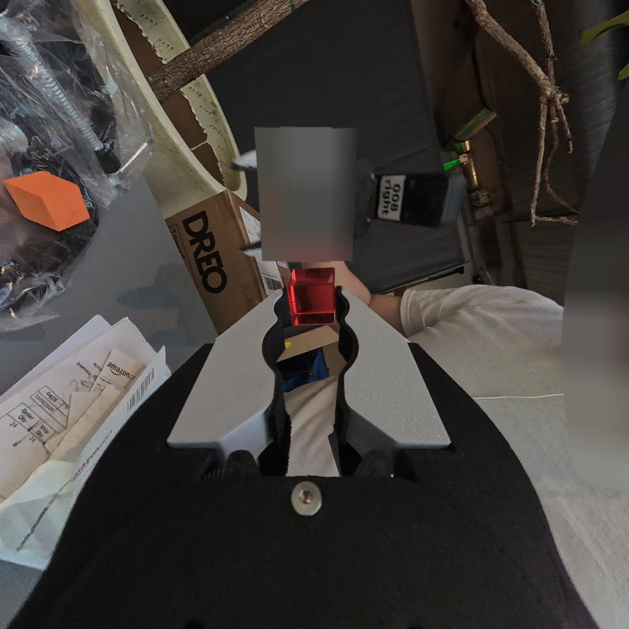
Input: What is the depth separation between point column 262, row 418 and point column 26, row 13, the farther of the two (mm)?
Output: Relative to point column 262, row 418, point column 26, row 13 is further back by 88 millimeters.
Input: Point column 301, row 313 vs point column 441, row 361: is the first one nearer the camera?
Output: Yep
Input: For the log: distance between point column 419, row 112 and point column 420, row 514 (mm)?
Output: Measured point to point, point column 419, row 112 and point column 420, row 514 are 2008 millimeters apart.
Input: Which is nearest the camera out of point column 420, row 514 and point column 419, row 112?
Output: Of point column 419, row 112 and point column 420, row 514, the one nearer the lens is point column 420, row 514.
